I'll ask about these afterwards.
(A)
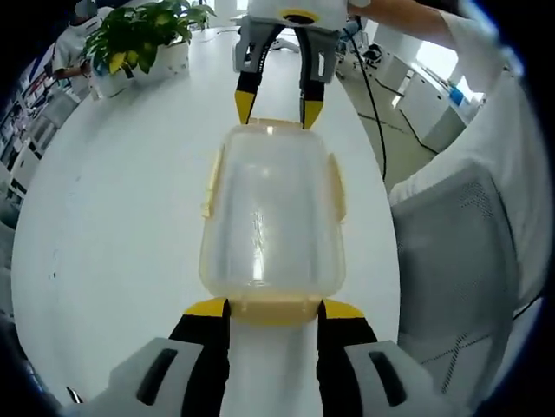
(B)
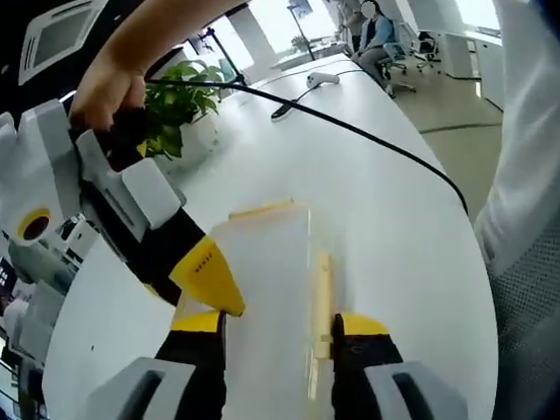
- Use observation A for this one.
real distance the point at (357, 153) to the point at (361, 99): 7 ft
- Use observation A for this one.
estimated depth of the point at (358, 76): 7 ft
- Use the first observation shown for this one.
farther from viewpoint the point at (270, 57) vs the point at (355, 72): The point at (355, 72)
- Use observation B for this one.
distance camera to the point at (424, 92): 6 ft
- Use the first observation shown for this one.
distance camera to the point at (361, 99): 6 ft
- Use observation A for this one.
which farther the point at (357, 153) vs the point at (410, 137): The point at (410, 137)
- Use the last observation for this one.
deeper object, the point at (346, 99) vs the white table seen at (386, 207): The point at (346, 99)
